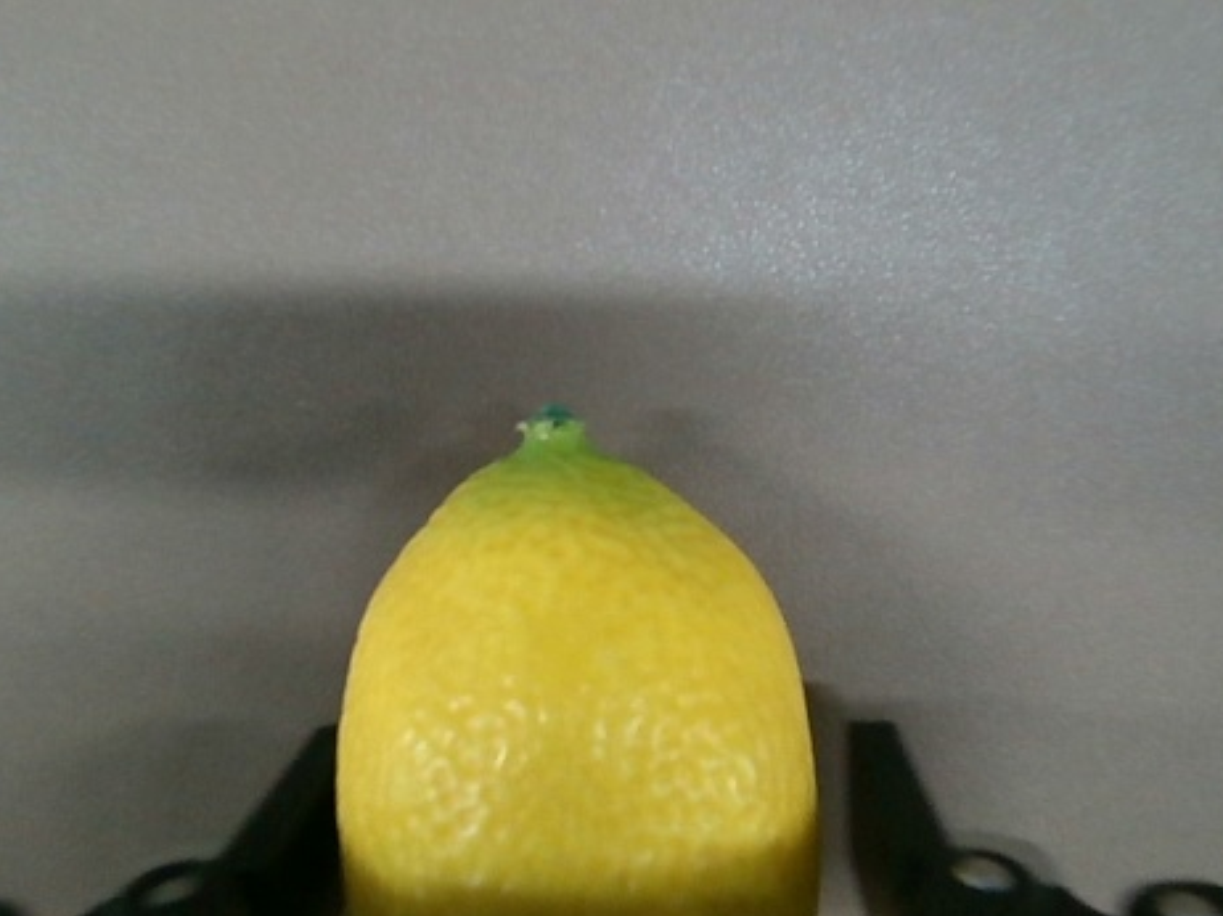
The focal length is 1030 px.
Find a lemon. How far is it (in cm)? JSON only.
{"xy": [578, 782], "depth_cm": 10.4}
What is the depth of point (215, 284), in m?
0.155
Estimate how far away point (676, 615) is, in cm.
11.5
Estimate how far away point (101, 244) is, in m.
0.154
